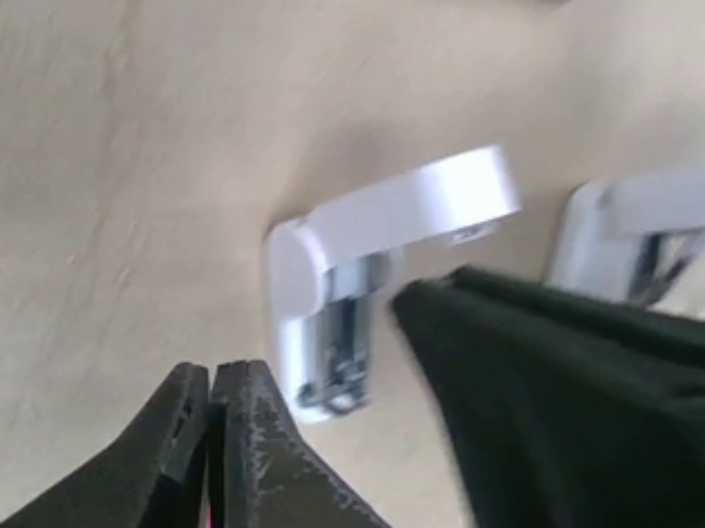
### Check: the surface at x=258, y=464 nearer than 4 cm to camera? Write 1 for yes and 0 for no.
0

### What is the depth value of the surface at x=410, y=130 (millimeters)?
approx. 285 mm

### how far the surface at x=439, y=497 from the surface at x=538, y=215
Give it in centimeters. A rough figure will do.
approx. 10 cm

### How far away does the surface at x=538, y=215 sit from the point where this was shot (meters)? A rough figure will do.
approx. 0.33 m

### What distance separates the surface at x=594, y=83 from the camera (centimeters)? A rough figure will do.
approx. 33 cm

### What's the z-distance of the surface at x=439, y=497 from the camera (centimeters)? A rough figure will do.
approx. 35 cm

